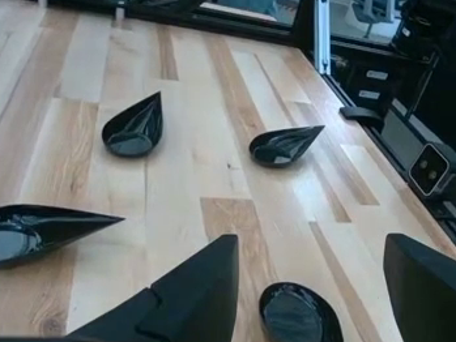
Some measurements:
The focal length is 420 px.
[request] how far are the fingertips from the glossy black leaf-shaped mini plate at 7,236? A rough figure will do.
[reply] It's 23 cm.
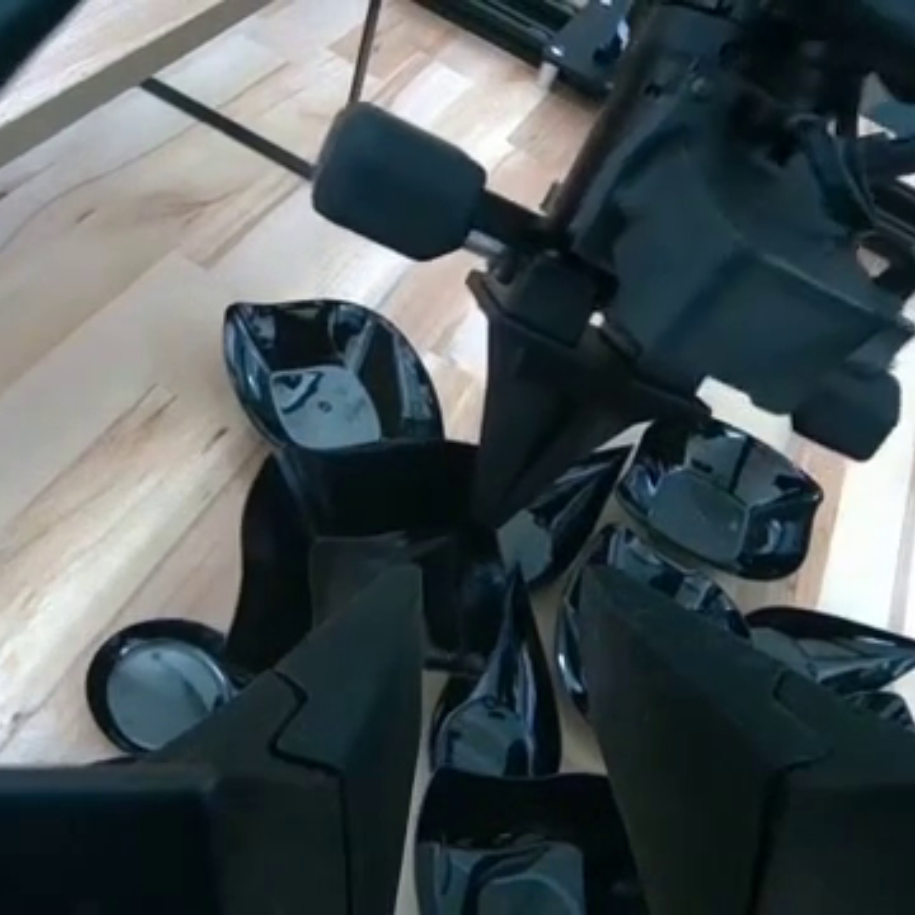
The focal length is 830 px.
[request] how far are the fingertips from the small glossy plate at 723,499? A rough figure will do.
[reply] It's 29 cm.
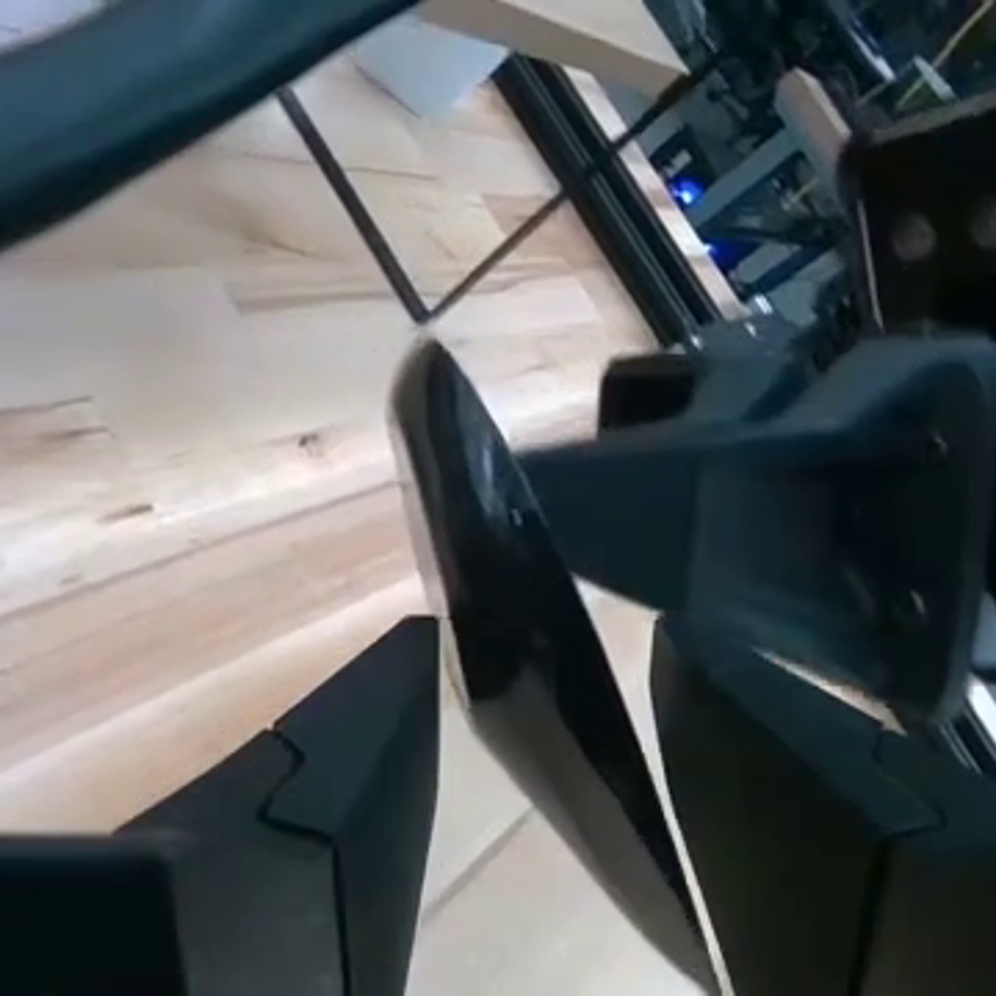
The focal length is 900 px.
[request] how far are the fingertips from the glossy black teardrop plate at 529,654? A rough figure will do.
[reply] It's 1 cm.
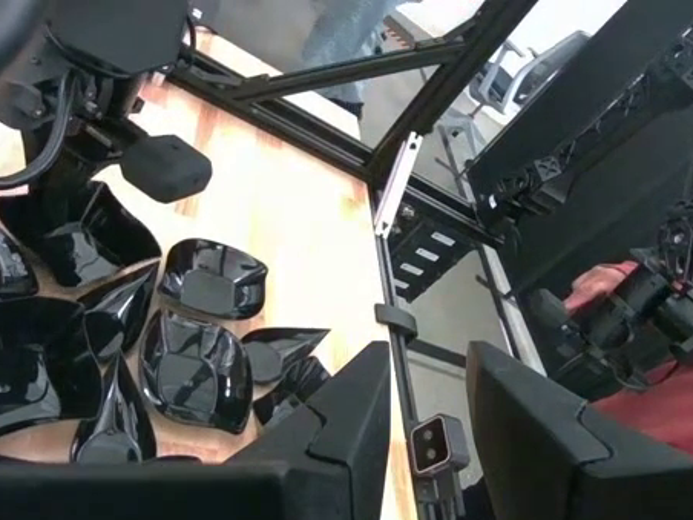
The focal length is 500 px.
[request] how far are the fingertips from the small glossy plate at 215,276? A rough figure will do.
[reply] It's 36 cm.
